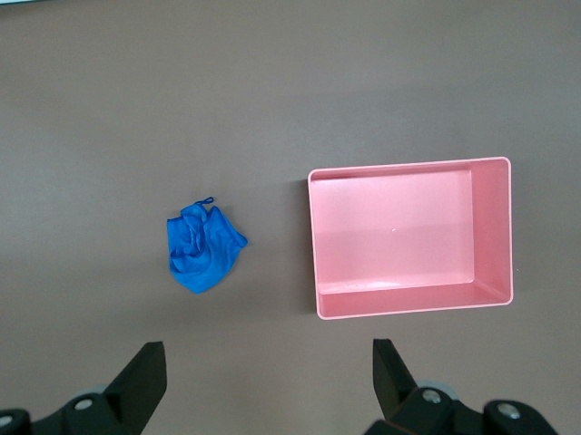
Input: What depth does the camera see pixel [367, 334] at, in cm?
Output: Estimated at 66.3 cm.
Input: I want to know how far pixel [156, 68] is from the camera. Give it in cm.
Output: I'd estimate 61.4 cm.
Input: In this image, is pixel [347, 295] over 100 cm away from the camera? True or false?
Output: false
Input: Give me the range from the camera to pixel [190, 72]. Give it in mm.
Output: It's roughly 616 mm from the lens.
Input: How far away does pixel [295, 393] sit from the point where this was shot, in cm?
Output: Depth: 67.4 cm.
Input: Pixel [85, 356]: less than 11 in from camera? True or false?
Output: false
